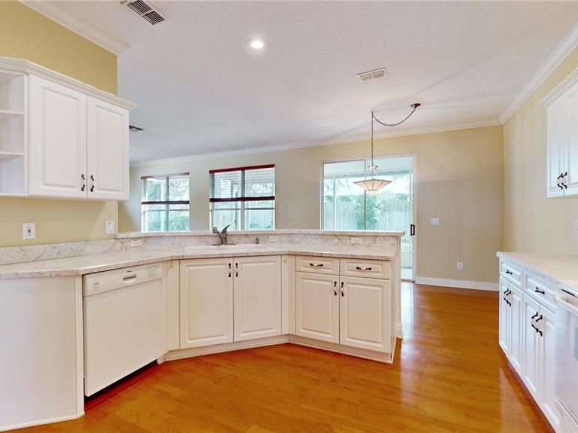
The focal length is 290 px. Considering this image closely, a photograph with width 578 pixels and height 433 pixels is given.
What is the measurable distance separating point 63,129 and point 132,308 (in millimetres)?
1331

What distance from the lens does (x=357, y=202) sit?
5944 mm

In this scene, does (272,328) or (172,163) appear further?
(172,163)

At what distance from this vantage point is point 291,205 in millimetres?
6388

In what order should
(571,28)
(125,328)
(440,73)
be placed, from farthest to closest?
(440,73)
(571,28)
(125,328)

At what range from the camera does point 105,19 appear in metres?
2.15

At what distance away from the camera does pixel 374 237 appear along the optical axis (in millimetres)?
2842

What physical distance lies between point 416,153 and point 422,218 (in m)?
1.16

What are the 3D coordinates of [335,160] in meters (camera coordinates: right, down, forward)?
(0.92, -1.13, 5.93)

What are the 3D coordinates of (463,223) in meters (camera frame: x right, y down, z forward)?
(2.87, 0.11, 4.96)

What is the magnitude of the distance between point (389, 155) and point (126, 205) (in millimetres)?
7053

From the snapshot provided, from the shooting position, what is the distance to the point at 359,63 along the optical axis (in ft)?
9.59

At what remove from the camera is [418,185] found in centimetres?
524

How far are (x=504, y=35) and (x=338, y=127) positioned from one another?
9.12 feet

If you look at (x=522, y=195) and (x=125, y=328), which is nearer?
(x=125, y=328)

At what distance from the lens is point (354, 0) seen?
204 centimetres

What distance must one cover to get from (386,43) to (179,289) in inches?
108

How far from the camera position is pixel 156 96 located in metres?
3.58

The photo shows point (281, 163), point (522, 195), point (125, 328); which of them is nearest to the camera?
point (125, 328)

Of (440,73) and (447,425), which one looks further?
(440,73)

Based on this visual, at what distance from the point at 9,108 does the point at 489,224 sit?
589cm

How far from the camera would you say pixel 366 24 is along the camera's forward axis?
2306 millimetres

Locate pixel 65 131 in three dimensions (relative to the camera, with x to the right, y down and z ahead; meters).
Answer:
(-1.56, -0.59, 1.95)
